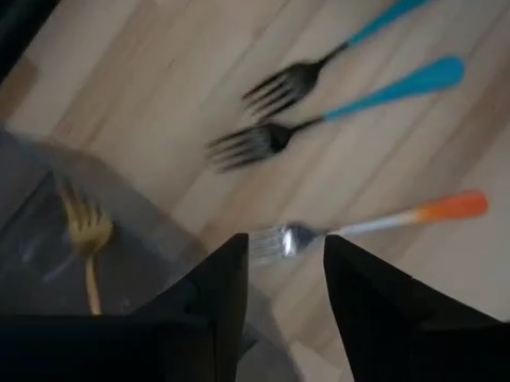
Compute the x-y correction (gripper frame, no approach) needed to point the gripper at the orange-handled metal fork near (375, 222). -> 64 mm right; 38 mm down
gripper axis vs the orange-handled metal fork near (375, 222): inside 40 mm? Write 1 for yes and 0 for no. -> 0
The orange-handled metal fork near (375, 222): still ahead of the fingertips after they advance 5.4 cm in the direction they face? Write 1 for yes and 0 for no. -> 1
